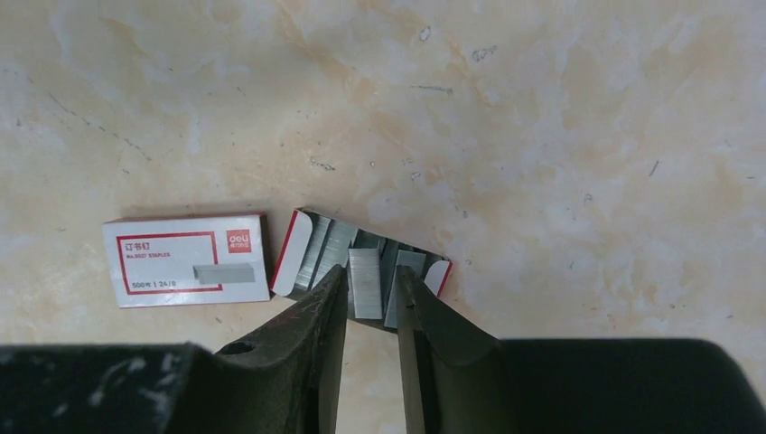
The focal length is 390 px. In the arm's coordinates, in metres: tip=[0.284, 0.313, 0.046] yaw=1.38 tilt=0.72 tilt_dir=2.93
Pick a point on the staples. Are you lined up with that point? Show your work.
Staples: at (365, 282)
Spot straight below the gripper: (372, 261)
Error right in the picture: about -0.003 m
Error up in the picture: about -0.010 m
Picture right, in the arm's axes = (cos(yaw), sin(yaw)) = (cos(1.38), sin(1.38)) = (0.190, 0.982)
Picture up, in the arm's axes = (-sin(yaw), cos(yaw)) = (-0.982, 0.190)
Move = error right * picture right + error up * picture up = -0.003 * (0.190, 0.982) + (-0.010) * (-0.982, 0.190) = (0.009, -0.005) m
New position = tip + move = (0.284, 0.313) + (0.009, -0.005) = (0.293, 0.308) m
Distance to move = sqrt(0.009^2 + (-0.005)^2) = 0.010 m
Lined up (within 0.02 m)? 0.010 < 0.02, so yes
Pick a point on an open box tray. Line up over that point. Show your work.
Open box tray: at (282, 258)
Spot straight below the gripper: (372, 261)
Error right in the picture: about -0.040 m
Error up in the picture: about 0.000 m
Picture right, in the arm's axes = (cos(yaw), sin(yaw)) = (cos(1.38), sin(1.38)) = (0.190, 0.982)
Picture up, in the arm's axes = (-sin(yaw), cos(yaw)) = (-0.982, 0.190)
Move = error right * picture right + error up * picture up = -0.040 * (0.190, 0.982) + 0.000 * (-0.982, 0.190) = (-0.008, -0.039) m
New position = tip + move = (0.284, 0.313) + (-0.008, -0.039) = (0.276, 0.274) m
Distance to move = sqrt((-0.008)^2 + (-0.039)^2) = 0.040 m
Lined up already (within 0.02 m)? 0.040 >= 0.02, so no
